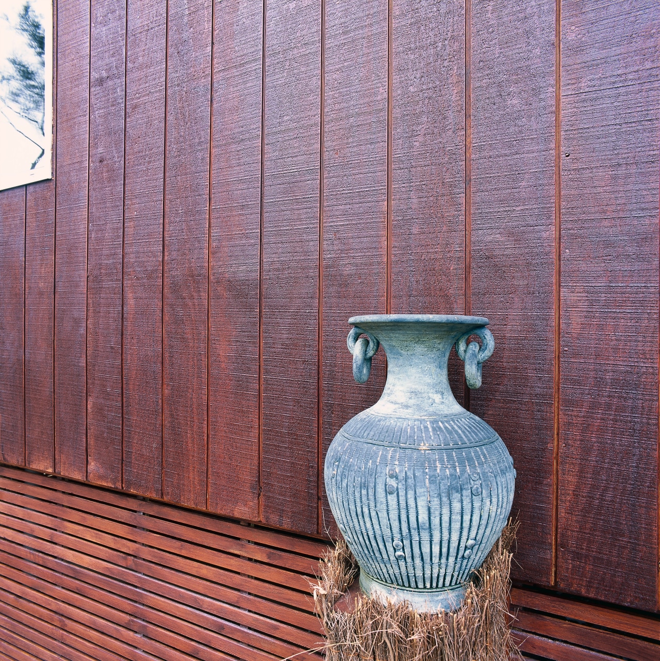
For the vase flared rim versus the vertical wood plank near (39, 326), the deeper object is the vertical wood plank.
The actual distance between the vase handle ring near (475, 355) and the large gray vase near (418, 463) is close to 8.7 in.
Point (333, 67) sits 53.4 in from the camera.
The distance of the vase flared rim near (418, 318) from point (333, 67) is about 27.3 in.
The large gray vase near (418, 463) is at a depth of 37.2 in.
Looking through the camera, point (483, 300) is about 46.8 in away.
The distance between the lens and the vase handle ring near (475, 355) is 40.9 in.
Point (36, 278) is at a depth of 76.1 in.
